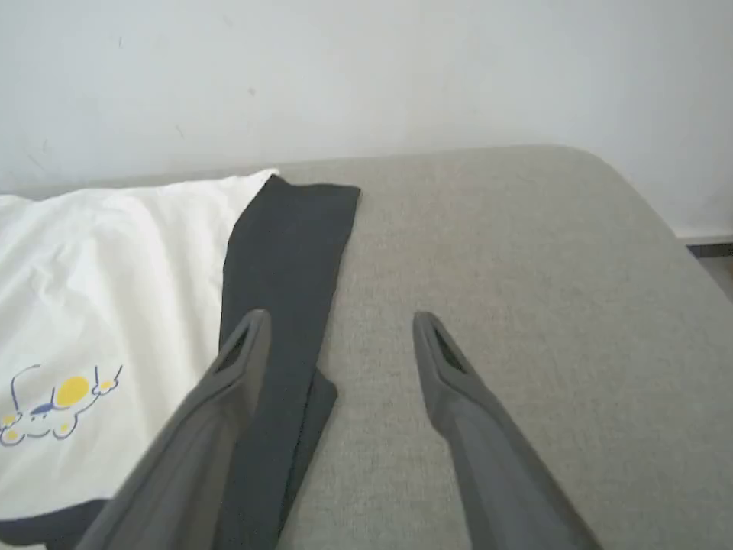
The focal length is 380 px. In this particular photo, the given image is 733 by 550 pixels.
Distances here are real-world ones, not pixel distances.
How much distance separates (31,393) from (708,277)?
54.5 centimetres

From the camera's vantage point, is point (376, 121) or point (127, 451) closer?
point (127, 451)

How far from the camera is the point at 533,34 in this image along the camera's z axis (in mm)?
479

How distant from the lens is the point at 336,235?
348mm

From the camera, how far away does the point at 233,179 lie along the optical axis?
43.0cm

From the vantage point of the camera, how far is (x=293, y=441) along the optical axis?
0.739 ft

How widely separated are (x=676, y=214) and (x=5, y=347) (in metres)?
0.979

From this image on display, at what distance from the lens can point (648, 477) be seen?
22.4 centimetres

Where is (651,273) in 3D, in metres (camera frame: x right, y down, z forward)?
(0.241, -0.001, 0.329)

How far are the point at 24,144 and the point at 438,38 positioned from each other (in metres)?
0.643

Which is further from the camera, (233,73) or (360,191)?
(233,73)

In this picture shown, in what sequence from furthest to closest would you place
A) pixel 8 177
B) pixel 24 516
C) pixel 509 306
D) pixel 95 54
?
pixel 8 177 → pixel 95 54 → pixel 509 306 → pixel 24 516

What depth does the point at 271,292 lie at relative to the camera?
30.1 centimetres

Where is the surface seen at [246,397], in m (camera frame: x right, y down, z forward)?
(-0.028, 0.028, 0.084)

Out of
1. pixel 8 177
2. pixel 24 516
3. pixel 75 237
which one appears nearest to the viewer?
pixel 24 516

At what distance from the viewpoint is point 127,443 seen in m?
0.227

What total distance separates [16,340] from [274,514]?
0.827 feet

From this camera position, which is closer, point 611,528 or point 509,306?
point 611,528

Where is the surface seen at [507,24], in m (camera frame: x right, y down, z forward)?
(0.173, -0.311, 0.469)

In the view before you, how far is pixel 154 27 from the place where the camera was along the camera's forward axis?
1.451 feet

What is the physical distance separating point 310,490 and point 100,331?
0.204 metres

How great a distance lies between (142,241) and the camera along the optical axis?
1.155 ft

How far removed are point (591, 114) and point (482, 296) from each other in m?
0.433
